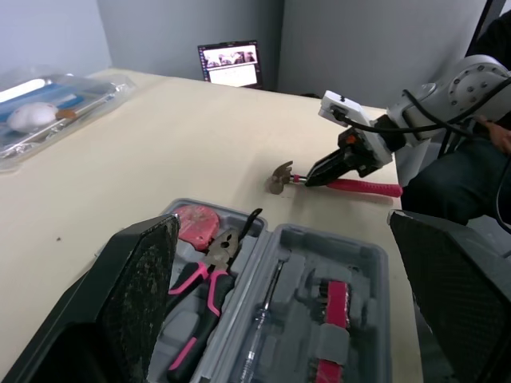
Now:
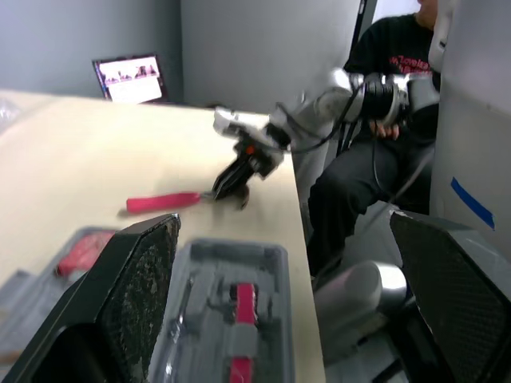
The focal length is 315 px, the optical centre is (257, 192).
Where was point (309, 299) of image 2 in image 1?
[409, 313]
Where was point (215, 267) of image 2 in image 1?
[305, 258]
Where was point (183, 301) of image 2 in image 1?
[270, 287]
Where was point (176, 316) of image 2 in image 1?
[261, 301]
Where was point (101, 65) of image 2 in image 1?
[205, 51]
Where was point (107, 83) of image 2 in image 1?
[208, 67]
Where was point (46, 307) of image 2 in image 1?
hidden
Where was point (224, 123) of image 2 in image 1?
[330, 107]
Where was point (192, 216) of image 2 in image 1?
[283, 202]
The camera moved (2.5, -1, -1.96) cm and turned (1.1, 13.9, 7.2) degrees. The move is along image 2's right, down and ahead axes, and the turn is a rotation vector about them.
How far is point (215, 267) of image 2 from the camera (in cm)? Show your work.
Match in image 1: (305, 258)
Lens distortion: small
Corrected for the turn = (305, 258) rotated by (-1.1, -13.9, -7.2) degrees = (237, 262)
Shift in x = 237 - 215 = 22 px
Pixels from centre = 237 - 257 = -20 px
Depth = (focal length · move right - pixels from centre · move ahead) / shift = (315 · 2.5 - (-20) · (-1.96)) / 22 = (787.5 - 39.2) / 22 = 748.3 / 22 = 34.0 cm
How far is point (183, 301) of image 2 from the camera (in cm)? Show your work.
Match in image 1: (270, 287)
Lens distortion: small
Corrected for the turn = (270, 287) rotated by (-1.1, -13.9, -7.2) degrees = (205, 298)
Shift in x = 205 - 183 = 22 px
Pixels from centre = 205 - 257 = -52 px
Depth = (focal length · move right - pixels from centre · move ahead) / shift = (315 · 2.5 - (-52) · (-1.96)) / 22 = (787.5 - 101.92) / 22 = 685.58 / 22 = 31.2 cm
